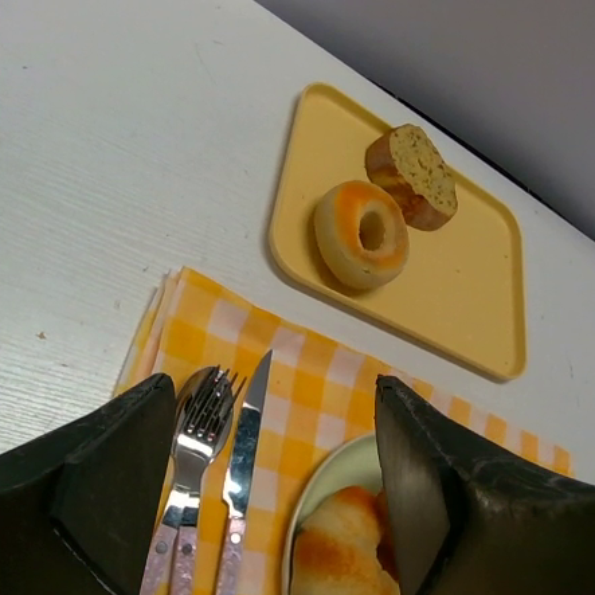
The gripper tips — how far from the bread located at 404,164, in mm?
412
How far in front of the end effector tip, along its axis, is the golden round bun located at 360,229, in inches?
10.3
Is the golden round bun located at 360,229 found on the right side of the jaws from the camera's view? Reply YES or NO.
YES.
